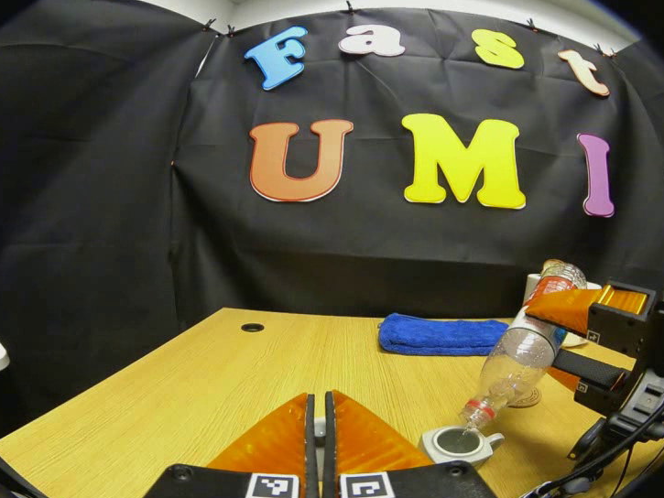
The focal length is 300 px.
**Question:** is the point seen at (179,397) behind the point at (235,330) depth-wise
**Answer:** no

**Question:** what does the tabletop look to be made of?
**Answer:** light wood or wood laminate

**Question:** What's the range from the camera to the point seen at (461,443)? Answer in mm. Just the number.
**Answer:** 166

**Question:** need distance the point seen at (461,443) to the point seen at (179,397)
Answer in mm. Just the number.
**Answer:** 327

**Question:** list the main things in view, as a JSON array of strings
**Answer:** ["table", "clear bottle", "white cup", "blue cloth", "orange gripper fingers", "black backdrop", "colorful letters"]

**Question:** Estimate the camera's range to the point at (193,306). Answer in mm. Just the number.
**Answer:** 818

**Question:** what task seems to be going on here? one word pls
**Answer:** pouring

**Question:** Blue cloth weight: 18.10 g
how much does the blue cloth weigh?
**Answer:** 18.10 g

